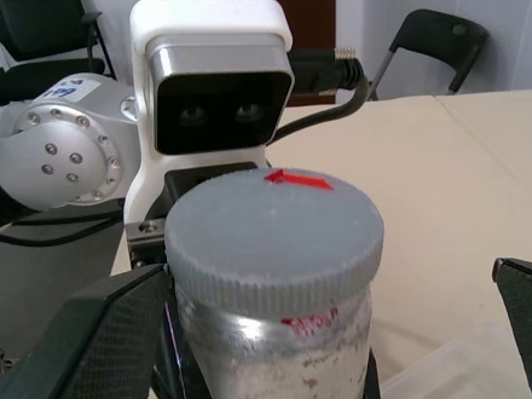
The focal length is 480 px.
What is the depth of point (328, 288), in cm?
9.0
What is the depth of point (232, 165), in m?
0.17
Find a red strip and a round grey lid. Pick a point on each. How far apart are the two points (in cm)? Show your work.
Red strip: pixel (278, 177), depth ≈ 12.0 cm
Round grey lid: pixel (265, 242), depth ≈ 9.5 cm
Gap across the image ≈ 1.6 cm
Depth gap = 12.0 − 9.5 = 2.5 cm
Total distance = √(gap across the image² + depth gap²) = √(1.6² + 2.5²) = 3.0 cm
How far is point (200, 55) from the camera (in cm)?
12.9
